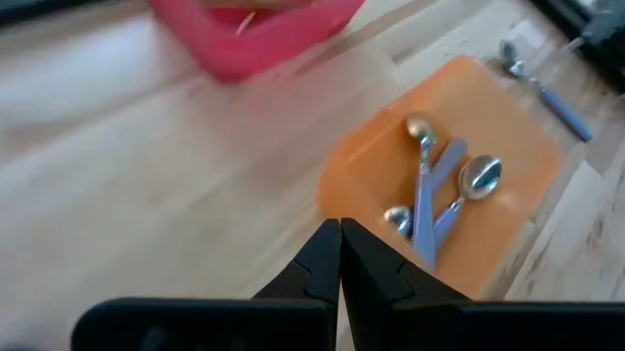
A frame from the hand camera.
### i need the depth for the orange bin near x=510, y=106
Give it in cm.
28.7 cm.

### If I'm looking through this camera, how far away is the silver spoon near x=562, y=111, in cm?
I'd estimate 40.9 cm.

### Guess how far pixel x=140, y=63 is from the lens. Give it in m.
It's roughly 0.259 m from the lens.

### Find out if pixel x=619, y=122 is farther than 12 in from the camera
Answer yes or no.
yes

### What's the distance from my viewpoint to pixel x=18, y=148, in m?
0.208 m.

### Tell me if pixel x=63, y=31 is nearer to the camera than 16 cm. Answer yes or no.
no

